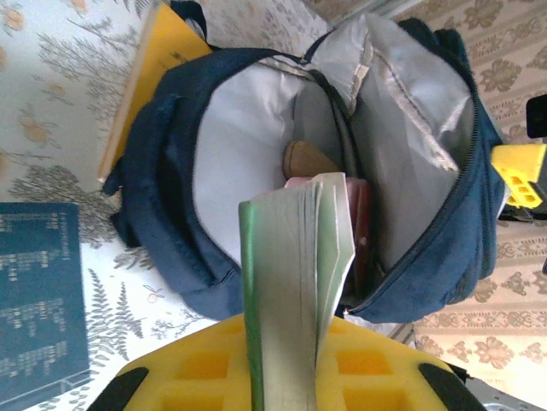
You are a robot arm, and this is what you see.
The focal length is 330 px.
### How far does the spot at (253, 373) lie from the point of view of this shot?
66 millimetres

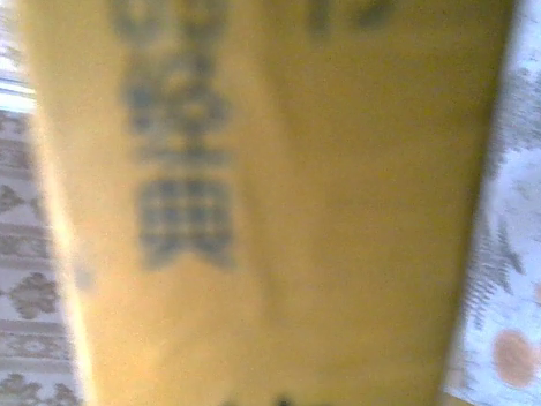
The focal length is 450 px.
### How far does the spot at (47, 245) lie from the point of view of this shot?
679 millimetres

